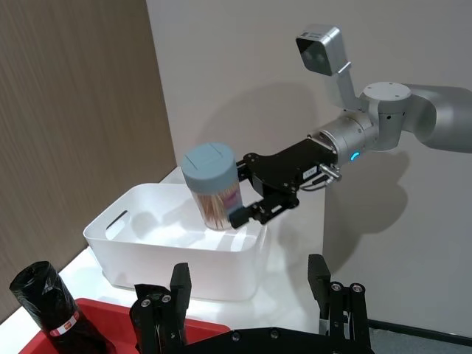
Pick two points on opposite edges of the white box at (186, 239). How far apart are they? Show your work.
Actual size ~ 32.9 cm
Edge pixels: (88, 226), (267, 251)
Size in pixels = sqrt((267 - 88)**2 + (251 - 226)**2) = 181 px
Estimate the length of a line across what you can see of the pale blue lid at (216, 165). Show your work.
Actual size ~ 5.1 cm
Edge pixels: (184, 176), (235, 160)
Size in pixels = sqrt((235 - 184)**2 + (176 - 160)**2) = 53 px
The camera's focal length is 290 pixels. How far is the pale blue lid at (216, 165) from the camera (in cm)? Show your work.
Distance = focal length * actual size / size in pixels = 290 * 5.1 / 53 = 27.9 cm
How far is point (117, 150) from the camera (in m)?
0.71
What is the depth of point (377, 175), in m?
0.82
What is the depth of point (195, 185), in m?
0.28
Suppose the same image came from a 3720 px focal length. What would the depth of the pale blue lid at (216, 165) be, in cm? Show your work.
Distance = focal length * actual size / size in pixels = 3720 * 5.1 / 53 = 358.0 cm
